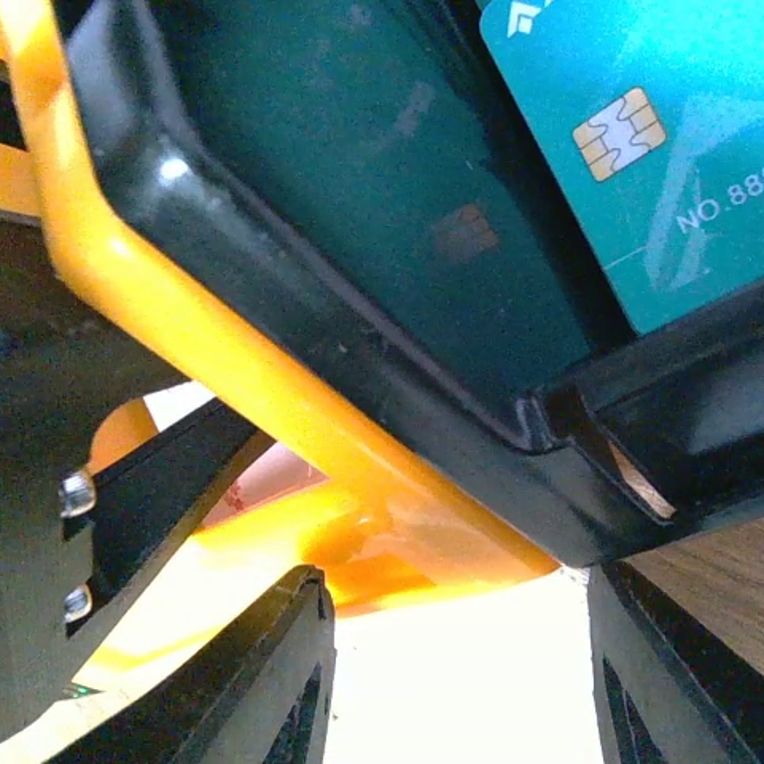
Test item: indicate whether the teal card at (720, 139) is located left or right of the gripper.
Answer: right
